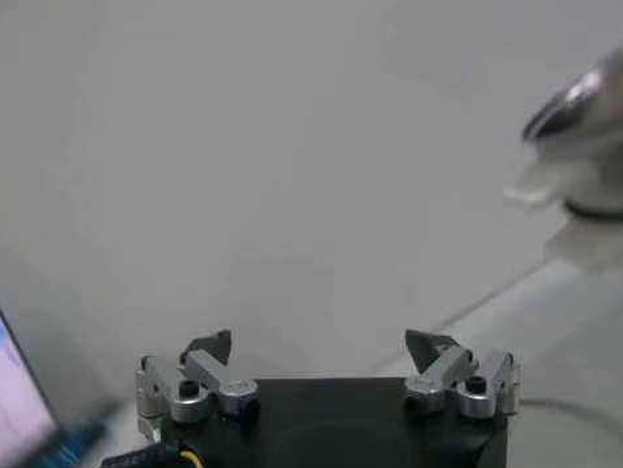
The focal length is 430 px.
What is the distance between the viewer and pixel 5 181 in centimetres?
70.2

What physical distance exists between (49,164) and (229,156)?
0.305m

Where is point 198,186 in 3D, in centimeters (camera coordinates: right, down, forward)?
(-17.8, -7.4, 67.4)

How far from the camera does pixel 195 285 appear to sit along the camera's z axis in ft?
2.285

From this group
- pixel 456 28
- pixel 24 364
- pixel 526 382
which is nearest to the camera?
pixel 526 382

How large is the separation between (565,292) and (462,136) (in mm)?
248

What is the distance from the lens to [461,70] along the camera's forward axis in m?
0.616

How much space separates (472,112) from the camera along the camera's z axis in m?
0.623

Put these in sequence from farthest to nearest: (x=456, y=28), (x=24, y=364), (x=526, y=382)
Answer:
(x=24, y=364) > (x=456, y=28) > (x=526, y=382)

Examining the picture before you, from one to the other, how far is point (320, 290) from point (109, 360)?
387mm

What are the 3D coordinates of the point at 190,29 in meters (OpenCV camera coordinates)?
(-0.182, -0.305, 0.640)

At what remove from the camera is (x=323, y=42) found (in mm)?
625

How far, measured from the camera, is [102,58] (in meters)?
0.657

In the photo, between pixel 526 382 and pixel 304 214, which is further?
pixel 304 214

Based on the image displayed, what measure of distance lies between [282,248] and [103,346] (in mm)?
359

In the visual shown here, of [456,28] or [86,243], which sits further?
[86,243]

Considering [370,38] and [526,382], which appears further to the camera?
[370,38]

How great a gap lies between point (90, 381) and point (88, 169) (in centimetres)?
36.7

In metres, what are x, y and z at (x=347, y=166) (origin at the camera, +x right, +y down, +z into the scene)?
(0.052, -0.100, 0.649)

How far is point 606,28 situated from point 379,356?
1.830 feet

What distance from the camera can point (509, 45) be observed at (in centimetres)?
60.5

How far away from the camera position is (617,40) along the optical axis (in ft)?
1.936

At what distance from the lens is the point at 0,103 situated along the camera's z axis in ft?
2.239
